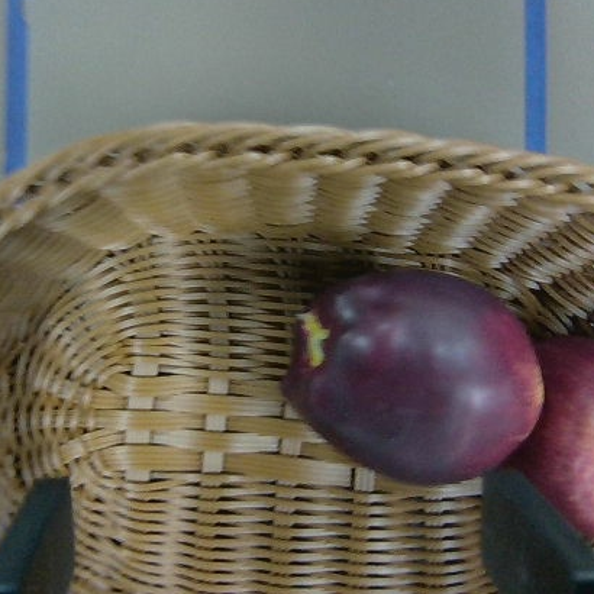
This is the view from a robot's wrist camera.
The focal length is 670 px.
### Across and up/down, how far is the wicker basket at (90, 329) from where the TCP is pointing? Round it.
0.07 meters left, 0.01 meters up

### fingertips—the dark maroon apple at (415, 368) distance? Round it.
0.08 meters

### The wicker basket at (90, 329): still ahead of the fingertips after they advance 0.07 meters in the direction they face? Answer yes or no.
yes

